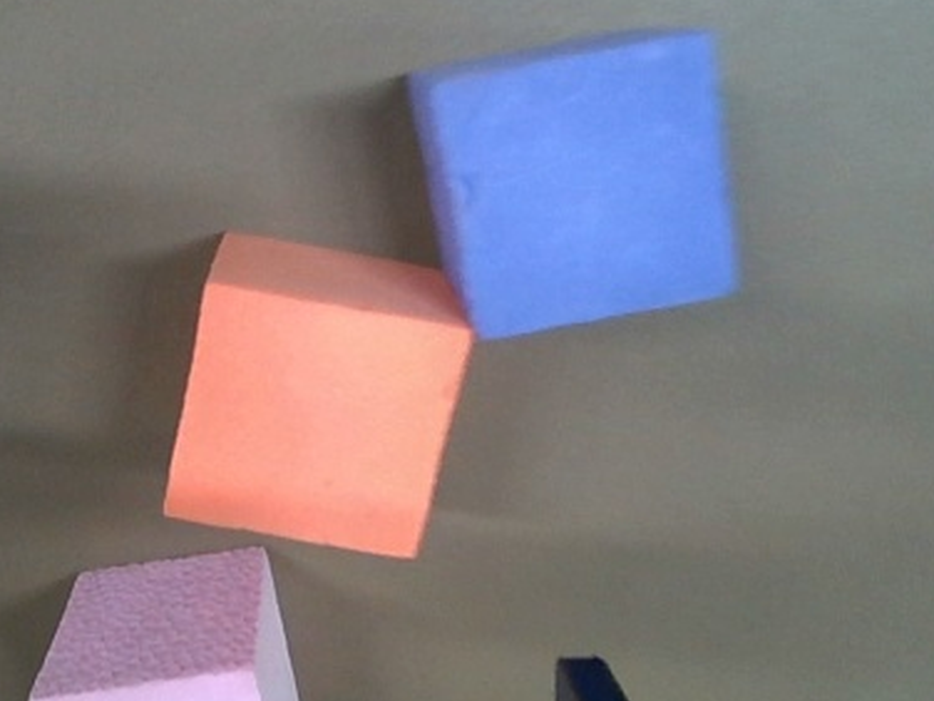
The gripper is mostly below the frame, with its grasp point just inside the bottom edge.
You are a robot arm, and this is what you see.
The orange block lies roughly 7.6 cm from the fingertips.
